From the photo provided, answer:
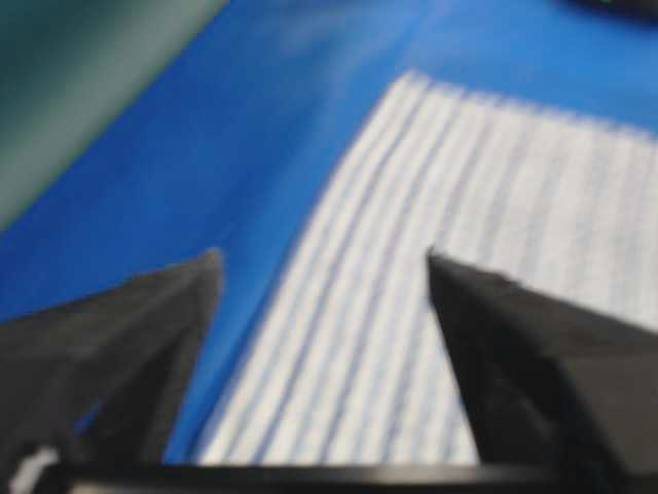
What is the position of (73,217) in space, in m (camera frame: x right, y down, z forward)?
(-0.159, -0.016, 0.421)

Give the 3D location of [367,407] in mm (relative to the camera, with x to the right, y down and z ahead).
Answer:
(25, 84, 331)

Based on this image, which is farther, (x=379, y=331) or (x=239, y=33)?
(x=239, y=33)

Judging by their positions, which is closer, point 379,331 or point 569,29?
point 379,331

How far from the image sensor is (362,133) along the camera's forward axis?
0.486 meters

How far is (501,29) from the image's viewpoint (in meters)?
0.599

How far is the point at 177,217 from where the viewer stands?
0.422m

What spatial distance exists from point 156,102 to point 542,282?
31.8 cm

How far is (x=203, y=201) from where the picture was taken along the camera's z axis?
1.422 ft

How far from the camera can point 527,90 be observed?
53.0 cm

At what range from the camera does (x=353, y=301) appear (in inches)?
14.80

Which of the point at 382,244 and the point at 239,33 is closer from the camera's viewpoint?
the point at 382,244

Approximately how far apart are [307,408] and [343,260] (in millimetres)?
101

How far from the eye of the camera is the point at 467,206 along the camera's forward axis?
1.414 ft

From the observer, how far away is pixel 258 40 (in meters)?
0.578

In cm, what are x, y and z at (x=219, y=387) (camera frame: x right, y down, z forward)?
(-5.1, 7.5, 33.6)

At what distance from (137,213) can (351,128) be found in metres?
0.171

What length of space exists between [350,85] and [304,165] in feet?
0.356

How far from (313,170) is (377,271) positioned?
102 mm

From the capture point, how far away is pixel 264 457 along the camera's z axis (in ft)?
1.013

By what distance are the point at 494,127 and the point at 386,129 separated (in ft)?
0.271
